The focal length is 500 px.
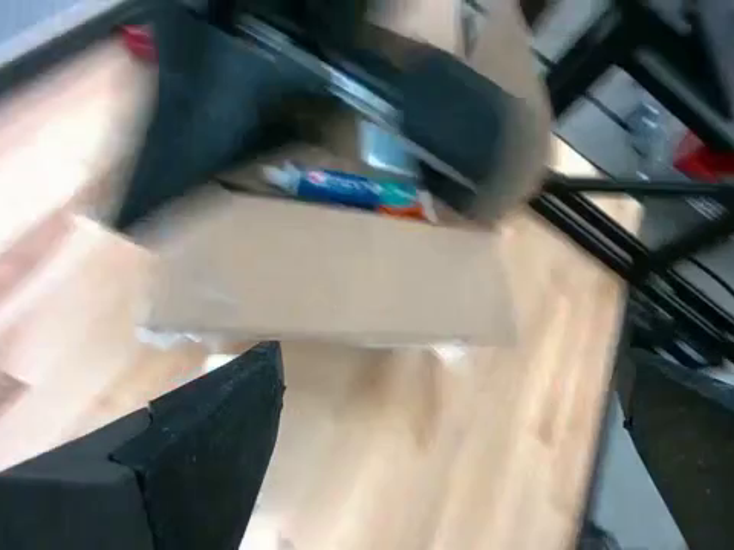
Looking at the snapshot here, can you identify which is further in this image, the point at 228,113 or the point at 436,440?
the point at 436,440

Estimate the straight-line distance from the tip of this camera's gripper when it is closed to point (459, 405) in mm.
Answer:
451

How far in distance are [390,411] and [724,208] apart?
483 mm

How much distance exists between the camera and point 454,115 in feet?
0.425

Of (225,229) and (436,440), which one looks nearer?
(225,229)

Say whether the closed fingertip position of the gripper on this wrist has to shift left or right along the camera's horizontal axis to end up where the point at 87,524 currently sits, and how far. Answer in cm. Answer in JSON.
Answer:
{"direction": "left", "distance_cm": 4.8}

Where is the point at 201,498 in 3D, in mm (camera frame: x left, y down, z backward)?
(24, 33, -74)

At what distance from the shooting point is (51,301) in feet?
1.431

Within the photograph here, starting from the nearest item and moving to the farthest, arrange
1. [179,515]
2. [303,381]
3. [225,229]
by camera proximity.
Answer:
[179,515] < [225,229] < [303,381]

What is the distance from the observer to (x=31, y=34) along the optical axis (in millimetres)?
531

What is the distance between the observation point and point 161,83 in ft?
0.536

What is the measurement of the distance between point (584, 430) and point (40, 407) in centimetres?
55.6

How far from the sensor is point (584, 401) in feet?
1.972

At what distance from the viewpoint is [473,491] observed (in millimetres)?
498

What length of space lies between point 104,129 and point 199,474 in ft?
1.764

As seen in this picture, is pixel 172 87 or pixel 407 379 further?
pixel 407 379

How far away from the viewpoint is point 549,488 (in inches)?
20.94

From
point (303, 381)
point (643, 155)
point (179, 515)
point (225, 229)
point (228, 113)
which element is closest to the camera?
point (179, 515)

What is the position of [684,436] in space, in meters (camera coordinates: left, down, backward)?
(-0.054, 0.028, -0.080)

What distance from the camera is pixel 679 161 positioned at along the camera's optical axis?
186.3 centimetres

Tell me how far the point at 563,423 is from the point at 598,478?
74 mm

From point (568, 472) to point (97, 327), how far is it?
507 millimetres

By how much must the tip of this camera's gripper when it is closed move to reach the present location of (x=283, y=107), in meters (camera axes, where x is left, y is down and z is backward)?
(0.045, -0.073, -0.051)

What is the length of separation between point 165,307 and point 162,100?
0.205 meters

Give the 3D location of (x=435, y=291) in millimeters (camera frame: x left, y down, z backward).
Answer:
(-59, 14, -422)

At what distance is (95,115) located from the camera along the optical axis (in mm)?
525

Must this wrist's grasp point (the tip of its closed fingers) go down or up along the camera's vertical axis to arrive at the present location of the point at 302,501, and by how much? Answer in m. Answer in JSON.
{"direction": "down", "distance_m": 0.179}
